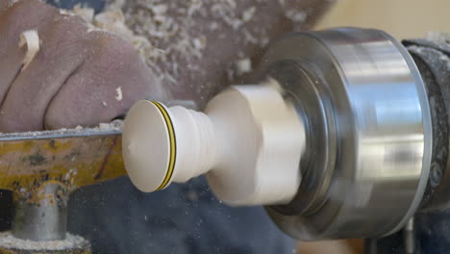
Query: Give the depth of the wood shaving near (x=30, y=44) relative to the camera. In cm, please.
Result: About 46.3 cm
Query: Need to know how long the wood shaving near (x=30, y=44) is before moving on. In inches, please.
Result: About 0.8 in
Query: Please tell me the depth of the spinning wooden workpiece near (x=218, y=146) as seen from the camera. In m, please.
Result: About 0.353 m
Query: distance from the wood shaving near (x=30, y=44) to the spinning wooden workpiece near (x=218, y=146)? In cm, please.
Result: About 15.8 cm
